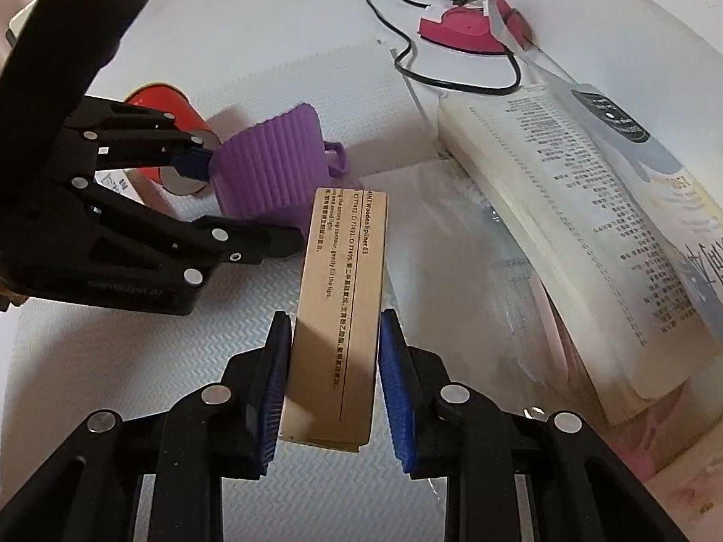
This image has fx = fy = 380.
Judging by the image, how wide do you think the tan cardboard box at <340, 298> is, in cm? Measured across, the tan cardboard box at <340, 298> comes to 2.5 cm.
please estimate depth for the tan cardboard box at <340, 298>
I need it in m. The tan cardboard box at <340, 298> is at a depth of 0.120 m.
